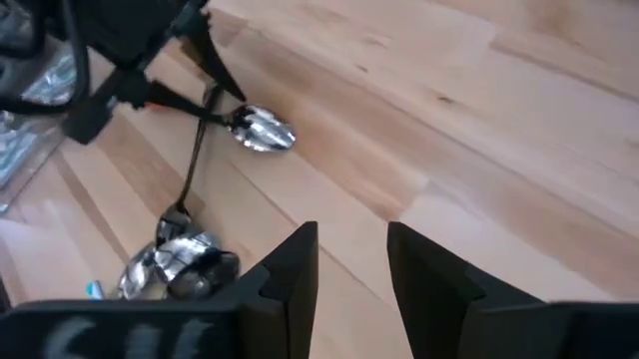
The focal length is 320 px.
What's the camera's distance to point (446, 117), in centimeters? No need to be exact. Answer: 24 cm
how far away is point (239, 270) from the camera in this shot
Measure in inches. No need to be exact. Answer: 11 in
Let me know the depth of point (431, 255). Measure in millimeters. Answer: 79 mm
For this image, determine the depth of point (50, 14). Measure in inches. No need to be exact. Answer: 9 in
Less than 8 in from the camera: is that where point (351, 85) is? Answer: No
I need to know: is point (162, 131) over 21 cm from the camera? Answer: Yes
